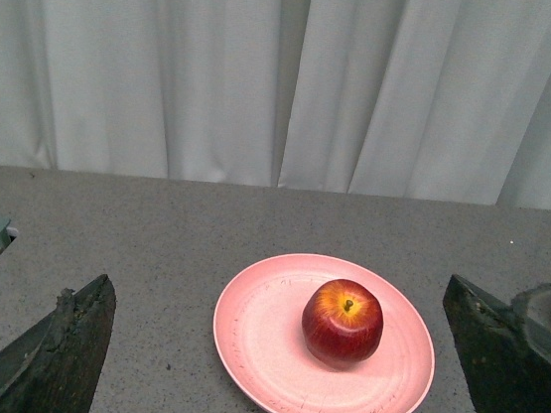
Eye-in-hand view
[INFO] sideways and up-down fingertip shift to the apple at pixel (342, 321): Right: 86mm and down: 202mm
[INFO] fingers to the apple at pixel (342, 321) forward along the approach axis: 190mm
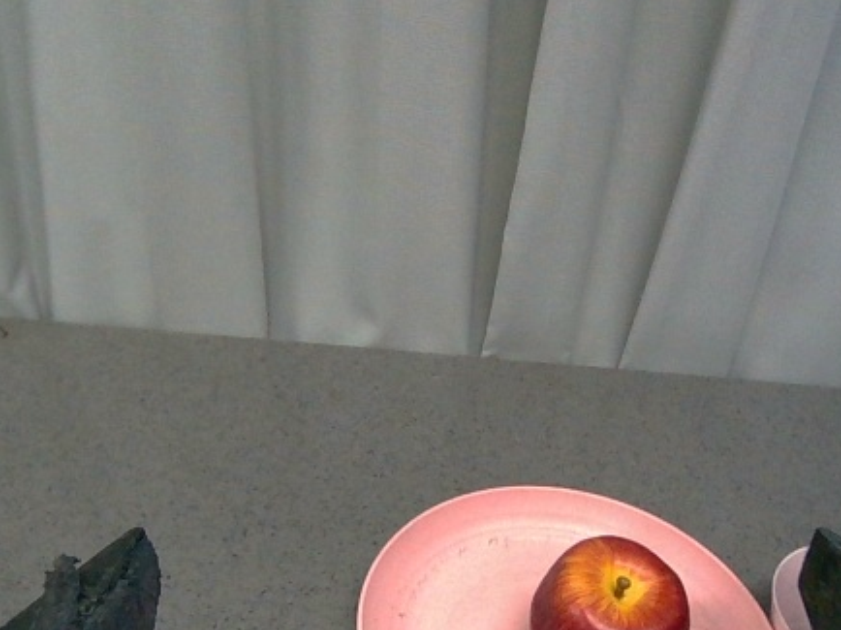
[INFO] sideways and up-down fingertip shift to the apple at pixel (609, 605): Right: 91mm and down: 198mm
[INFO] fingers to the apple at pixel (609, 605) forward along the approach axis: 195mm
